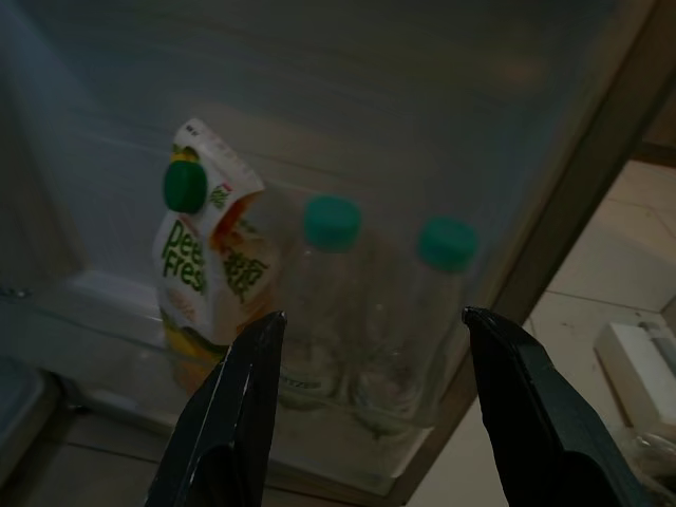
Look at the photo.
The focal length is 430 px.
Prompt: Looking at the green cap located at (332,224), how wide is it in mm? No need to be exact. Reply in plain English.
Response: I'd say 26 mm.

Prompt: How far does the juice pouch located at (214,264) lie from the point of view of this shot in mm? No need to be exact. Reply in plain English.
Response: 221 mm or so.

Prompt: Tell me how far into the scene the green cap located at (332,224) sits, measured from the camera. Report lengths in mm. No need to be exact. Reply in plain English.
Response: Roughly 200 mm from the viewpoint.

